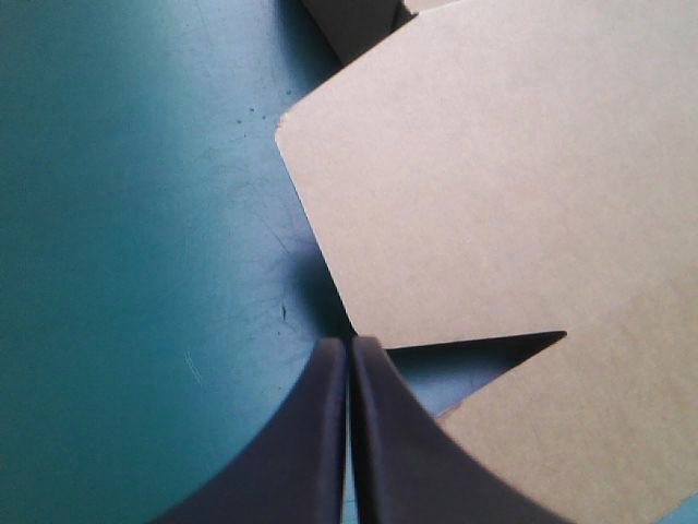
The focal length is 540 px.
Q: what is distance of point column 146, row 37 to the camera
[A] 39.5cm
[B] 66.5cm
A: [A] 39.5cm
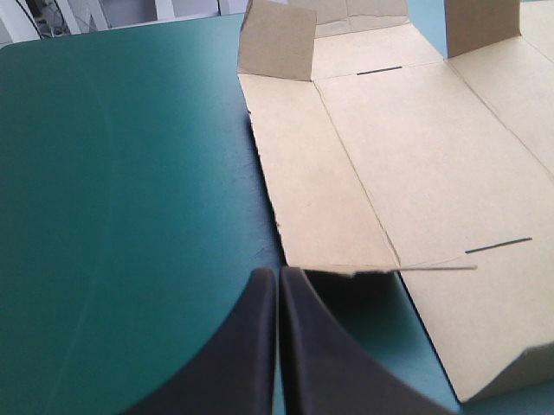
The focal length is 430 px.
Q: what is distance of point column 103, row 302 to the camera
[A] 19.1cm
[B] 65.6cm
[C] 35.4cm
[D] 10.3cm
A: [C] 35.4cm
